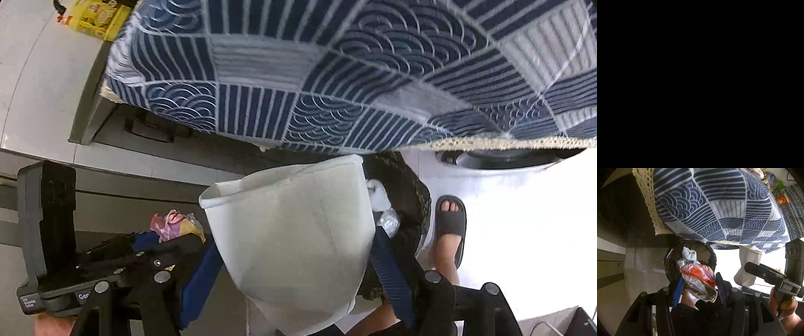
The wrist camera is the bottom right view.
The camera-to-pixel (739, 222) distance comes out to 20.0 centimetres.
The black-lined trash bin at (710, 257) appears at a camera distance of 42.5 centimetres.
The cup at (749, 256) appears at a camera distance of 12.1 centimetres.
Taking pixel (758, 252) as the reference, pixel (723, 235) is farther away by 20.2 centimetres.
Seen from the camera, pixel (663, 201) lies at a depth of 9.7 centimetres.
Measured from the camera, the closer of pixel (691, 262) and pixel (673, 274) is pixel (673, 274).
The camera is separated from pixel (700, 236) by 25.8 centimetres.
